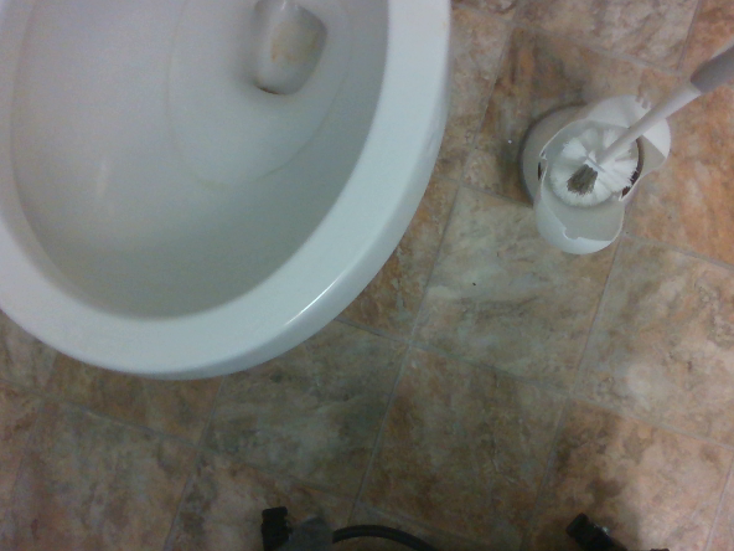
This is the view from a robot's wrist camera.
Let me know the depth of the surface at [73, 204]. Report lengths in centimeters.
Approximately 62.4 cm

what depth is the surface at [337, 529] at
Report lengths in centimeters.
Approximately 89.0 cm

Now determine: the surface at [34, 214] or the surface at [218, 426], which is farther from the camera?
The surface at [218, 426]

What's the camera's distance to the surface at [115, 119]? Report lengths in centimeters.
Approximately 67.3 cm

